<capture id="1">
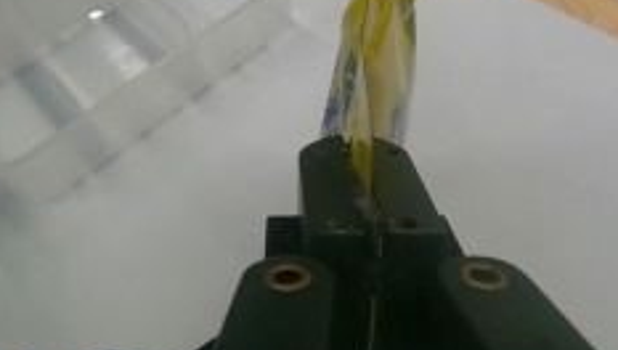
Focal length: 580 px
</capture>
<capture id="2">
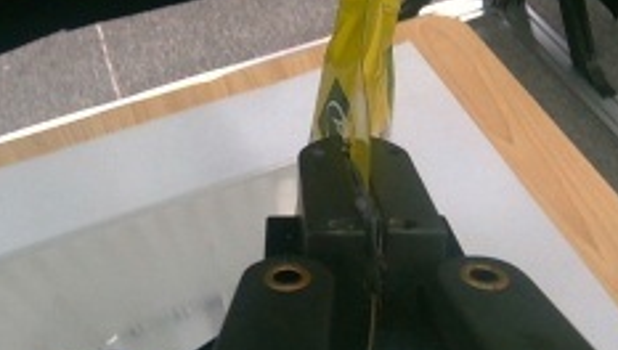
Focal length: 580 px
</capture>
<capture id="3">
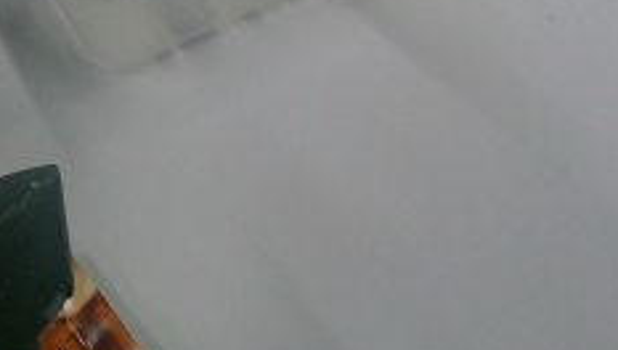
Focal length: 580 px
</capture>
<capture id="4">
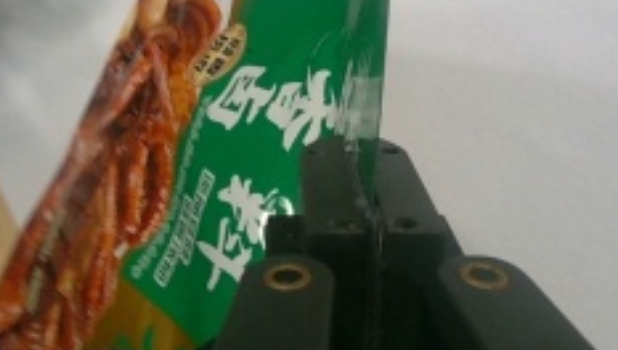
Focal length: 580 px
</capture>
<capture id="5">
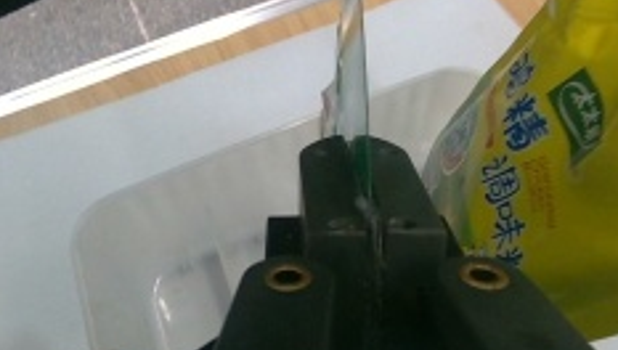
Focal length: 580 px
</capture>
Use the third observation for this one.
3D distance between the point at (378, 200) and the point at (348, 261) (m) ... 0.029
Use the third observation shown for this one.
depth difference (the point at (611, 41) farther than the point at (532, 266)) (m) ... 0.063
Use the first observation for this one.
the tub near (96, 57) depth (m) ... 0.409
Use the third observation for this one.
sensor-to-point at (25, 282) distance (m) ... 0.074
